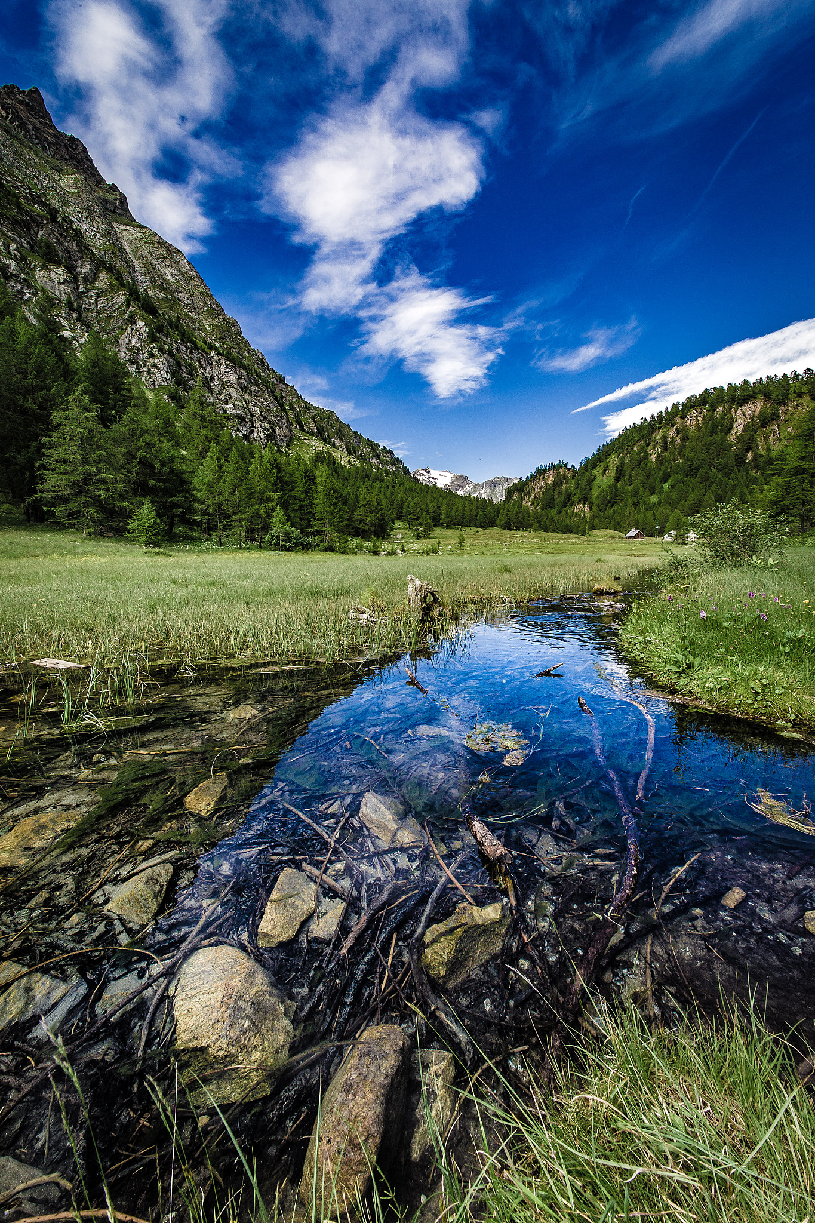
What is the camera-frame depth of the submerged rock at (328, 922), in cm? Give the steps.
Opposite edges: (337, 898), (320, 941)
Actual span across the line of sight ≈ 28.3 cm
Span in pixels = √((337 - 320)² + (941 - 898)²) = 46 px
Focal length ≈ 400 px
Depth = focal length · actual span / span in pixels = 400 · 28.3 / 46 = 246.1 cm
